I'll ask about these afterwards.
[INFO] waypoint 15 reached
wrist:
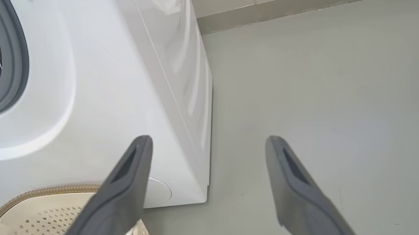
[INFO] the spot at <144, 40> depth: 34.2 centimetres
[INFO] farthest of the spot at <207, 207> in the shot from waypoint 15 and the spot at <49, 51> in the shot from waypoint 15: the spot at <207, 207> in the shot from waypoint 15
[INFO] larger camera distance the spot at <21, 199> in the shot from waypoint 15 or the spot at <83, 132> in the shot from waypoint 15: the spot at <21, 199> in the shot from waypoint 15
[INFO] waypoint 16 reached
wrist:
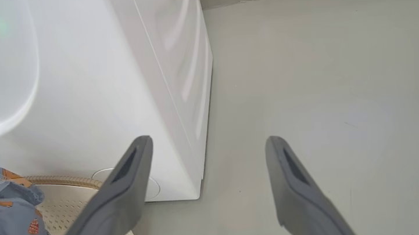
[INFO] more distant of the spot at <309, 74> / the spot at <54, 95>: the spot at <309, 74>
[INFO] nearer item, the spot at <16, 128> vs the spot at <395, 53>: the spot at <16, 128>
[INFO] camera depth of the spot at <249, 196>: 48.1 centimetres
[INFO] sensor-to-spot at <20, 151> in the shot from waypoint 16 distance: 39.7 centimetres
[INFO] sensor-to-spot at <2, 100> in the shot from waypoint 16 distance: 34.6 centimetres
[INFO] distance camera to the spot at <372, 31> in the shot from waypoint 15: 83.8 centimetres
